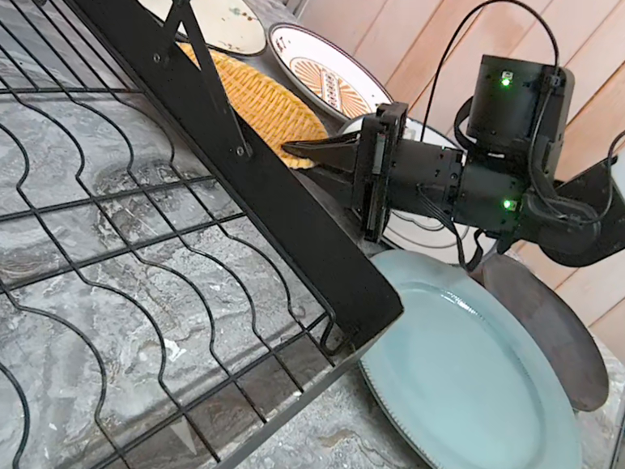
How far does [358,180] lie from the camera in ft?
1.46

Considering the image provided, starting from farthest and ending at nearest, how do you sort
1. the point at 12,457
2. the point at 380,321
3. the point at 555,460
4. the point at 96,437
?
1. the point at 555,460
2. the point at 380,321
3. the point at 96,437
4. the point at 12,457

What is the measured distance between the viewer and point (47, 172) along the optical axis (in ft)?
1.15

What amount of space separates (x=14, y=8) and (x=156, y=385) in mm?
329

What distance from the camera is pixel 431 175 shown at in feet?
1.43

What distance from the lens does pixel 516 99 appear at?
0.40 m

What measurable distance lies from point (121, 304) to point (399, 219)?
0.33 metres

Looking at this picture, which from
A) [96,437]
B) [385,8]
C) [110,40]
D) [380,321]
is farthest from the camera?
[385,8]

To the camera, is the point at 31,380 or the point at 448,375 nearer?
the point at 31,380

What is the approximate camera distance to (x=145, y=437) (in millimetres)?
240

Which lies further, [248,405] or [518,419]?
[518,419]

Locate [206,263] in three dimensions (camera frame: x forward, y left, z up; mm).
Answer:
(372, 71, -20)

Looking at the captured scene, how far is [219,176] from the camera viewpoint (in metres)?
0.41

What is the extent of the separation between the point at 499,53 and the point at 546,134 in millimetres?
402

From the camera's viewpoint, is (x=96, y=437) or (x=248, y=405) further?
(x=248, y=405)

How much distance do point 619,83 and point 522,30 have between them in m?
0.14

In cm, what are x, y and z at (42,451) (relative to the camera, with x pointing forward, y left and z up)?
(23.8, 11.7, -8.9)

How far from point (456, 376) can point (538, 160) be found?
0.17 metres

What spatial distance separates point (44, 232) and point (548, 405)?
1.311 ft

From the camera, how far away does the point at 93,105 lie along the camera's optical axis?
16.41 inches

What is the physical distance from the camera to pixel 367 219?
0.46m

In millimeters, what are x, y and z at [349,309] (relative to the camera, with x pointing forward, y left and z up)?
(362, -25, -48)

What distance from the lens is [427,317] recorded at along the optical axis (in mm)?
449
